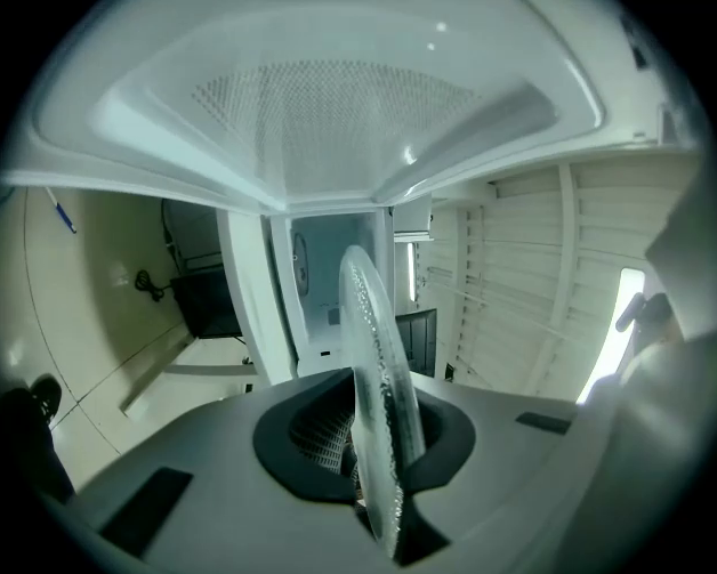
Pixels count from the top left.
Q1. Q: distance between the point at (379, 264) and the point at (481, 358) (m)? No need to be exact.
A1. 3.0 m.

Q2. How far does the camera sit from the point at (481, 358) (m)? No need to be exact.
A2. 2.3 m.

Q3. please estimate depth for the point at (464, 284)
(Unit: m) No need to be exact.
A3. 2.6 m.

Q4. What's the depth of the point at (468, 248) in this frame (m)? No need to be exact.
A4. 2.4 m.

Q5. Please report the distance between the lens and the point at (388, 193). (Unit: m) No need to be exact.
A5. 0.2 m.

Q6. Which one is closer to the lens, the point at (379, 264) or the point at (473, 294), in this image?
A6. The point at (379, 264).

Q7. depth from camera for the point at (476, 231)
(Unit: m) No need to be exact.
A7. 2.2 m.

